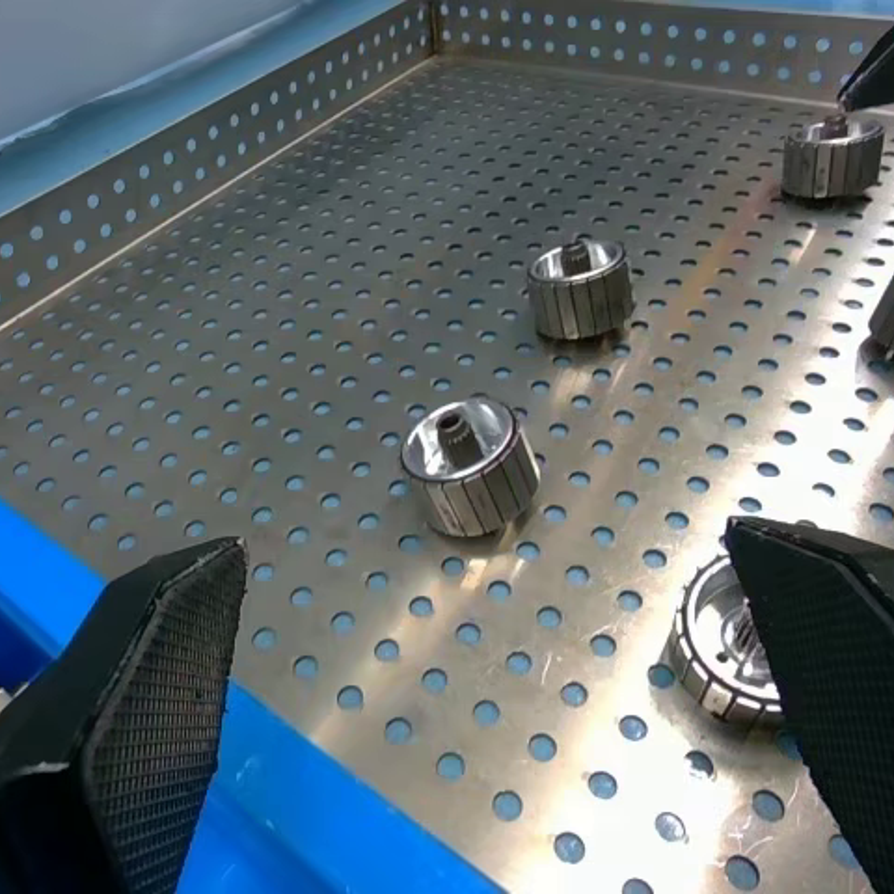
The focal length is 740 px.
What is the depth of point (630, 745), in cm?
17.0
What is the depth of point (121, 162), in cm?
35.9
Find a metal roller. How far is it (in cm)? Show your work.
Pixel: (466, 457)
Edge pixels: (415, 495), (525, 440)
Apparent size = √((525 − 415)² + (495 − 440)²) = 123 px
True size ≈ 3.5 cm
Depth = focal length × true size / apparent size = 740 × 3.5 / 123 = 21.1 cm
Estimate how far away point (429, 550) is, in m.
0.216
